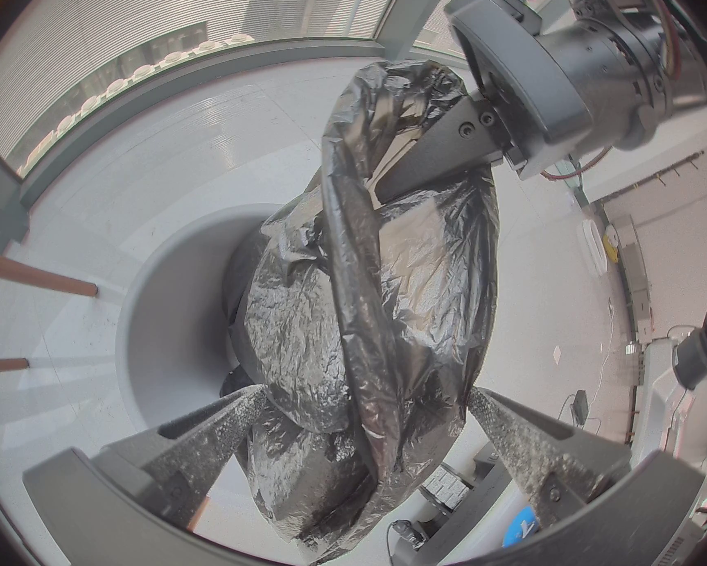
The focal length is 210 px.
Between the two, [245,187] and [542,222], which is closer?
[245,187]

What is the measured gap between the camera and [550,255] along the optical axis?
753 mm

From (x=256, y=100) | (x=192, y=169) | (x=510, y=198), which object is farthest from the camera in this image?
(x=510, y=198)

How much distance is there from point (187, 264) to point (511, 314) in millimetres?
753

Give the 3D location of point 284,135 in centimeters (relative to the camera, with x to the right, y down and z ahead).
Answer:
(-17.6, -37.3, 46.5)

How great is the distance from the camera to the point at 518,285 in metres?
0.604

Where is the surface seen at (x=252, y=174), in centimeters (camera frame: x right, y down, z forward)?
(-22.3, -23.8, 41.5)

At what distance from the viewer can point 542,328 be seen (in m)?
0.609

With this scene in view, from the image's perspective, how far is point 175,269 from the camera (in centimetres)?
13.4

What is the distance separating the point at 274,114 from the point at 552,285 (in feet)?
3.876

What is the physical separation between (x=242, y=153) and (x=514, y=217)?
36.76 inches

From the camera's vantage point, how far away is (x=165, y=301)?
13.6cm

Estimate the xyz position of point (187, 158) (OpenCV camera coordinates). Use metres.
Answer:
(-0.382, -0.286, 0.373)

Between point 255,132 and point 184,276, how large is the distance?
48.9 cm

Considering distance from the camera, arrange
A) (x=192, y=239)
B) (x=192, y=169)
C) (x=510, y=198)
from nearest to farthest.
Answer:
(x=192, y=239)
(x=192, y=169)
(x=510, y=198)

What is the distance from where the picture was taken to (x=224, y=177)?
393mm

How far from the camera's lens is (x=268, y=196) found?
416mm

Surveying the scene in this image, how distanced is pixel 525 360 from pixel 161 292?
33.31 inches

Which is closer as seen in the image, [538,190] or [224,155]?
[224,155]

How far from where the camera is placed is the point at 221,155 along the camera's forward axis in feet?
1.318

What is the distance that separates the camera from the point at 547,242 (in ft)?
2.515

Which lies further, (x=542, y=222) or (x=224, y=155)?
(x=542, y=222)

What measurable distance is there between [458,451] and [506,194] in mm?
926
